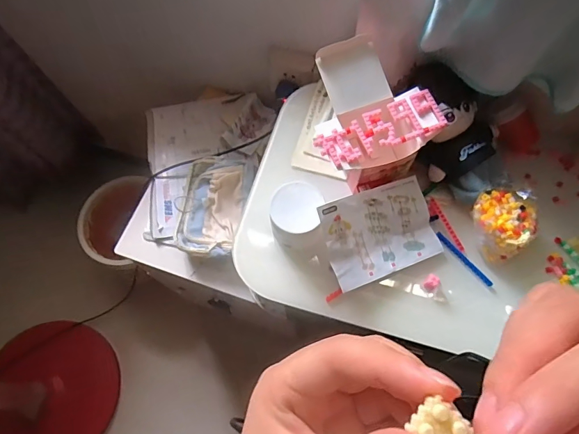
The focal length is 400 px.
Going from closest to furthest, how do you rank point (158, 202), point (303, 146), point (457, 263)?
point (457, 263)
point (303, 146)
point (158, 202)

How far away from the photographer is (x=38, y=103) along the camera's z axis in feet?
3.782

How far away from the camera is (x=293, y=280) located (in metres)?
0.585

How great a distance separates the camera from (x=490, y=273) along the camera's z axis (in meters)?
0.568

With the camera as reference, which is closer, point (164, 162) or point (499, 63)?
point (499, 63)

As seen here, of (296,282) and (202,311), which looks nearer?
(296,282)

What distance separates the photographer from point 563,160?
2.093ft

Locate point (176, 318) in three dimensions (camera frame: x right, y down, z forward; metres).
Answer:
(-0.353, 0.316, 1.254)

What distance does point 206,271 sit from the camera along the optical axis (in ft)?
2.522

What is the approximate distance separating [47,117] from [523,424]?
4.518 feet

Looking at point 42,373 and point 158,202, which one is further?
point 42,373

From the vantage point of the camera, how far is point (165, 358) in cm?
123.6

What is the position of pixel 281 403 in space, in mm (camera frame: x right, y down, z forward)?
(-3, 74, 157)

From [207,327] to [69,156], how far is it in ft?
2.338

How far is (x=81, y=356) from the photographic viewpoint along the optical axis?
3.930 ft

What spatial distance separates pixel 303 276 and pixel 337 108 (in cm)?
24.4

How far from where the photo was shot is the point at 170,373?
1.225 metres

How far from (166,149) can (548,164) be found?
713 millimetres

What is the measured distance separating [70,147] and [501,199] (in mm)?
1263

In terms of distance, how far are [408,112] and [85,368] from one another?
45.94 inches

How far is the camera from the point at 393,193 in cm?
56.5

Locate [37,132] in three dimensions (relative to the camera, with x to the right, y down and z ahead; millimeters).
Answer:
(-725, -243, 1163)

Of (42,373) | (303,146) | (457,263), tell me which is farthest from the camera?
(42,373)
